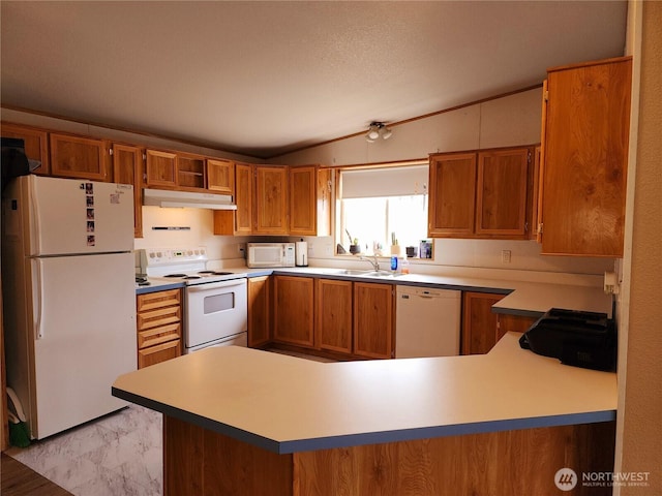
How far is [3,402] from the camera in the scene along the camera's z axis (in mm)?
2377

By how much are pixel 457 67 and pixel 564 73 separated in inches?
55.0

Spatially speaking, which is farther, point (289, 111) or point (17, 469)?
point (289, 111)

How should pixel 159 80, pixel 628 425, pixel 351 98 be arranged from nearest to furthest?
pixel 628 425, pixel 159 80, pixel 351 98

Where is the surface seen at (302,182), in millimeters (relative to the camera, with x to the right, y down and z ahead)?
(-327, -755, 4441)

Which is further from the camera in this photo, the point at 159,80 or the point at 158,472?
the point at 159,80

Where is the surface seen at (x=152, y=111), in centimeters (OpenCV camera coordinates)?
(-147, -113, 317)

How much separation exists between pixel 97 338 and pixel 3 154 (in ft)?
4.27

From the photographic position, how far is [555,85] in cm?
155

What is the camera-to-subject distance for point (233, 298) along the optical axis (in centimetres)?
385

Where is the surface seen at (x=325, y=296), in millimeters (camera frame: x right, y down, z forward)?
(-58, 492, 3951)

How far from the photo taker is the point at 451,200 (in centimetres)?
348

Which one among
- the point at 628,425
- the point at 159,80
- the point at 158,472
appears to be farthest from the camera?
the point at 159,80

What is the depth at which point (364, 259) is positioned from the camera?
4.37 meters

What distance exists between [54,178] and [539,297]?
3.34 m

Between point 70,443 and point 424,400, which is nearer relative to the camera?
point 424,400

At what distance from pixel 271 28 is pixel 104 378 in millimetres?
2576

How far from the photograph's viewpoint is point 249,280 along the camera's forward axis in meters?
4.06

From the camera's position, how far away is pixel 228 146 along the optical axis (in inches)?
175

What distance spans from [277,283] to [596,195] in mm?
3281

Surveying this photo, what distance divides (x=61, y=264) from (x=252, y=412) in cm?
210

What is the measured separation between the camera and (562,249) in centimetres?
157

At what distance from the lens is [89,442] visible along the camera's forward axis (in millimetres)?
2475
